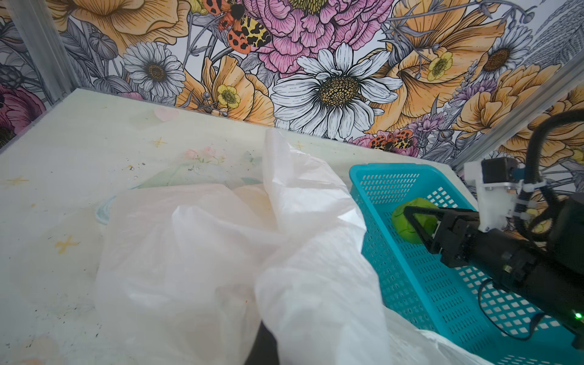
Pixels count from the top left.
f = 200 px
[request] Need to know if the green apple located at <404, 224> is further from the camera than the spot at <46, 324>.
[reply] yes
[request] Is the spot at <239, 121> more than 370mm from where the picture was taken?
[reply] yes
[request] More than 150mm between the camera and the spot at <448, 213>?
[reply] yes
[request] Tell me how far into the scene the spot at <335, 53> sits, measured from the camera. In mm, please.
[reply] 482
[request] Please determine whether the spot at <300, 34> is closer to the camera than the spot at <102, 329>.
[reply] no
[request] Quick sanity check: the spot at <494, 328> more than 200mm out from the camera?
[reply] yes
